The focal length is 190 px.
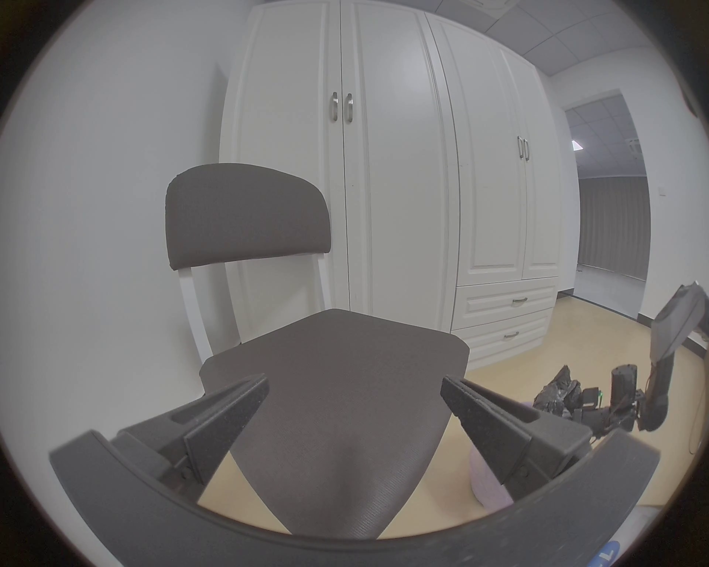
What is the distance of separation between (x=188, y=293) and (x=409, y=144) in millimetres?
712

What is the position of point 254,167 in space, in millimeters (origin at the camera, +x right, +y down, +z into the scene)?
(-215, -250, 345)

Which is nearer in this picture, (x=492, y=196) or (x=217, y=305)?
(x=492, y=196)

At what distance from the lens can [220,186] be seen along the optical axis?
29.0cm

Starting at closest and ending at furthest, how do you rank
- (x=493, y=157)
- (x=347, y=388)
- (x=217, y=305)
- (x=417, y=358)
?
(x=347, y=388), (x=417, y=358), (x=493, y=157), (x=217, y=305)

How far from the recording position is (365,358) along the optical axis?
0.968ft

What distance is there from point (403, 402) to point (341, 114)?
2.381 ft

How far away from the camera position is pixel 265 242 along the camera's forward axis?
0.375 m

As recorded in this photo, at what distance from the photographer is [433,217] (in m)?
0.591

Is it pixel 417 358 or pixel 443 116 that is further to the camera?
pixel 443 116

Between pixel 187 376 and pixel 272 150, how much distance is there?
2.681 feet

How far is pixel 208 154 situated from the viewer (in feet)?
2.103

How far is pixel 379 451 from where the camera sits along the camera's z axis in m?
0.143

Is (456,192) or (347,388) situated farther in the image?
(456,192)

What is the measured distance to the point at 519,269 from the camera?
693 mm

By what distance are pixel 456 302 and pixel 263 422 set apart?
717 millimetres

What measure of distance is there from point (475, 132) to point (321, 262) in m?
0.750

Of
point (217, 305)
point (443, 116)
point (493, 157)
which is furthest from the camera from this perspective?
point (217, 305)

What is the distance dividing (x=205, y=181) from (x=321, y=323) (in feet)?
1.236

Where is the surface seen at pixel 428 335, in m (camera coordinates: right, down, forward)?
(0.146, 0.101, 0.355)

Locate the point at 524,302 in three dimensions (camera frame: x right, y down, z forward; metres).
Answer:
(0.831, 0.092, 0.739)

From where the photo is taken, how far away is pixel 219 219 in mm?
295

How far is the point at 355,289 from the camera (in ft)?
2.031
